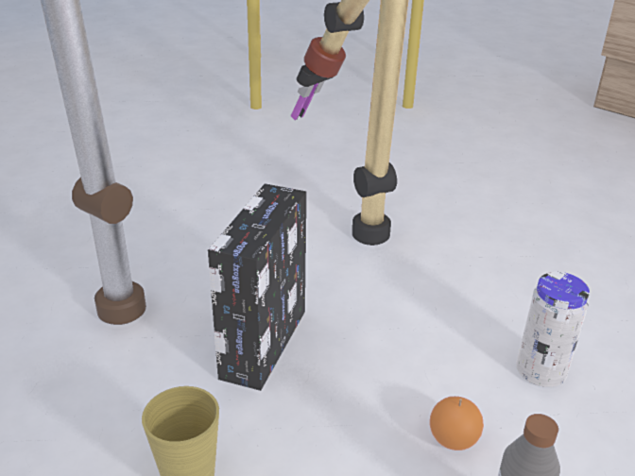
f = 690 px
If I'm looking through this camera, how far away is the jar located at 553,329? Use inches. Answer in JSON. -> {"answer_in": 33.6}
Out of the spot at 297,107 and the cup located at 182,424, which one is the farther away? Answer in JSON. -> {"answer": "spot at 297,107"}
closest to cam between the box located at 258,284 and the spot at 334,182? Answer in JSON. -> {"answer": "box located at 258,284"}
For this image, determine the depth of the spot at 408,84. Use inches. Answer in JSON. -> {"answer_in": 66.1}
What's the distance from my viewpoint to the spot at 384,228? Use inches. Answer in JSON. -> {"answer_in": 46.3}
How far into the scene is the spot at 410,470, counting from the camera? Use inches. Answer in JSON. -> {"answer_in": 31.3}
